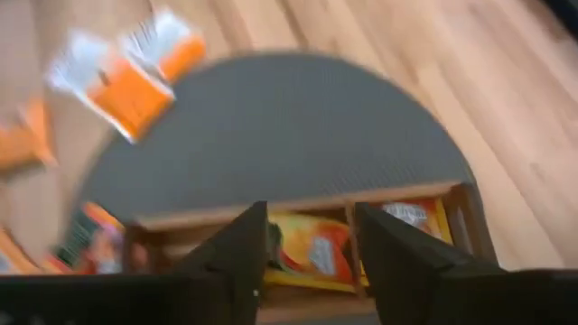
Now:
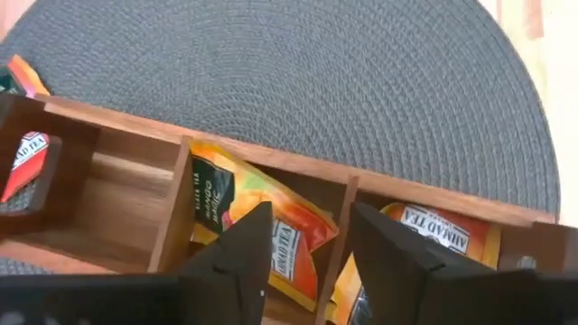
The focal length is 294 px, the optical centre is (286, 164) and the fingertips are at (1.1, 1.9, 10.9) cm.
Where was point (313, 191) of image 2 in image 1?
[330, 214]
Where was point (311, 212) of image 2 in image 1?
[334, 227]
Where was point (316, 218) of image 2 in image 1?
[336, 229]
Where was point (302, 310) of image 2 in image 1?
[349, 292]
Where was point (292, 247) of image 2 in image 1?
[330, 252]
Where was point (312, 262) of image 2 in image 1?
[344, 259]
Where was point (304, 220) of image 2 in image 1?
[331, 234]
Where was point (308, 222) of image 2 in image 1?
[334, 234]
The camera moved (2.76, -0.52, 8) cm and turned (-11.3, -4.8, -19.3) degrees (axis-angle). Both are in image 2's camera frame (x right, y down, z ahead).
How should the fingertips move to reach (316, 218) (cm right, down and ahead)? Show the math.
In image 1: (336, 229)
Lens distortion: small
With the camera's turn undone = (336, 229) rotated by (11.3, 4.8, 19.3) degrees = (345, 188)
Disparity in y = 188 - 218 = -30 px
Pixels from centre = 188 - 164 = 24 px
Depth = (focal length * move down - pixels from centre * move ahead) / disparity = (294 * (-0.52) - 24 * 8) / (-30) = (-152.88 - 192) / (-30) = -344.88 / (-30) = 11.5 cm
Right of the camera = (x - centre x) * depth / focal length = (316 - 286) * 11.5 / 294 = 1.2 cm
Down from the camera = (y - centre y) * depth / focal length = (218 - 164) * 11.5 / 294 = 2.1 cm
Offset = (right, down, depth) - fingertips = (1.2, 2.1, 11.5) - (1.1, 1.9, 10.9) = (0.1, 0.2, 0.6) cm
Between the fingers? yes
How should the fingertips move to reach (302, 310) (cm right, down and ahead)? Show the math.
In image 1: (349, 292)
Lens distortion: small
With the camera's turn undone = (349, 292) rotated by (11.3, 4.8, 19.3) degrees = (335, 247)
Disparity in y = 247 - 310 = -63 px
Pixels from centre = 247 - 164 = 83 px
Depth = (focal length * move down - pixels from centre * move ahead) / disparity = (294 * (-0.52) - 83 * 8) / (-63) = (-152.88 - 664) / (-63) = -816.88 / (-63) = 13.0 cm
Right of the camera = (x - centre x) * depth / focal length = (302 - 286) * 13.0 / 294 = 0.7 cm
Down from the camera = (y - centre y) * depth / focal length = (310 - 164) * 13.0 / 294 = 6.5 cm
Offset = (right, down, depth) - fingertips = (0.7, 6.5, 13.0) - (1.1, 1.9, 10.9) = (-0.4, 4.6, 2.1) cm
Between the fingers? no
